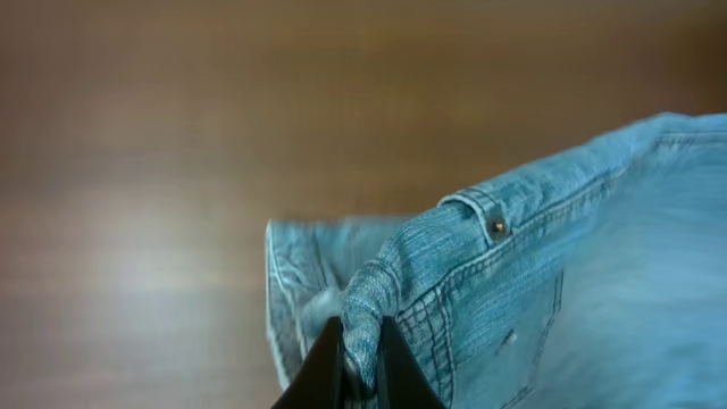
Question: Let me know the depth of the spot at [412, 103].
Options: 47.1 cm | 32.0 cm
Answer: 47.1 cm

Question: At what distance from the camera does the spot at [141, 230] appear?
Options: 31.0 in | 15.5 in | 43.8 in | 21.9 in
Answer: 15.5 in

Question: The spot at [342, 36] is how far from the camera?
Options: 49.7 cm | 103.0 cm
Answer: 49.7 cm

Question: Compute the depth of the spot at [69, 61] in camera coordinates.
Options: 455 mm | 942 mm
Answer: 455 mm

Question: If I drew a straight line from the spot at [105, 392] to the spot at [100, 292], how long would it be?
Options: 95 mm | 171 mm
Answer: 95 mm

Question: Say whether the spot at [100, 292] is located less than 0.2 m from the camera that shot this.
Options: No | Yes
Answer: No

